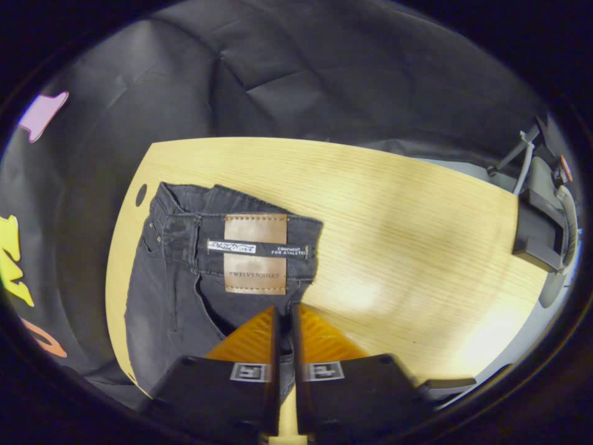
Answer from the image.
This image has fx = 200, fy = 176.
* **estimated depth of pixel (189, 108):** 43 centimeters
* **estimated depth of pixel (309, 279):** 14 centimeters
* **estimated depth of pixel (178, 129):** 45 centimeters
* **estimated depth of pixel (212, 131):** 54 centimeters
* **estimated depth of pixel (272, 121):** 74 centimeters
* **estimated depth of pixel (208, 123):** 50 centimeters
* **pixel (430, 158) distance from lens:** 76 centimeters
